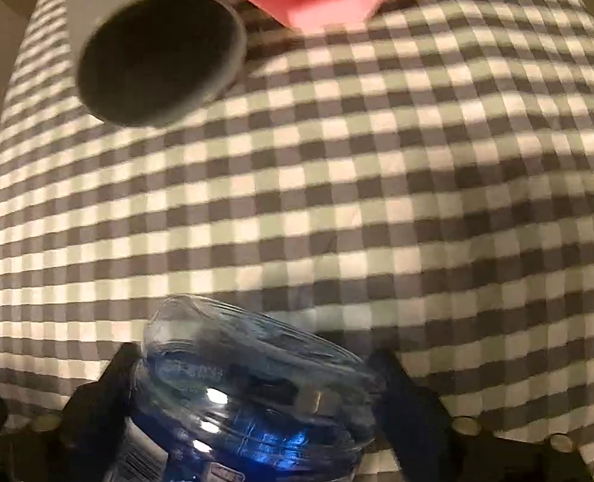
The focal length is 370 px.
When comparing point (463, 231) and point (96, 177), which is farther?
point (96, 177)

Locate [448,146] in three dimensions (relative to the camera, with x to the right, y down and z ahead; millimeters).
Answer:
(60, -37, 133)

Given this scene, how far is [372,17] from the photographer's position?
15.0 centimetres

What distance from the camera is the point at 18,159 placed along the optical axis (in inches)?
6.94

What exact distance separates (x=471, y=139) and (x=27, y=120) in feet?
0.827

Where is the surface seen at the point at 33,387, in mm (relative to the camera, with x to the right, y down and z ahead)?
(-138, 78, 146)

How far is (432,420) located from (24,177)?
23.2cm

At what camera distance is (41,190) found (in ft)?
0.546

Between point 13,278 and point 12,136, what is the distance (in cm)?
10.0

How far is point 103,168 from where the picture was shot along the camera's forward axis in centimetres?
16.0

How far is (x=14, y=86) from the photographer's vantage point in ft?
0.638

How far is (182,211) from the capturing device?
0.147 meters

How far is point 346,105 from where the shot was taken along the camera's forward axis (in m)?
0.144

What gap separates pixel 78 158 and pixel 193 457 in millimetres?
162

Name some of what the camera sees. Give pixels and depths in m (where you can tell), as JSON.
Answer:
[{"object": "clear blue plastic cup", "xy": [234, 472]}, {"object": "grey cup", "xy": [151, 33], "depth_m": 0.156}]

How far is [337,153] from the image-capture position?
0.141 meters

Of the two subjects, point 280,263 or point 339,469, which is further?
point 280,263
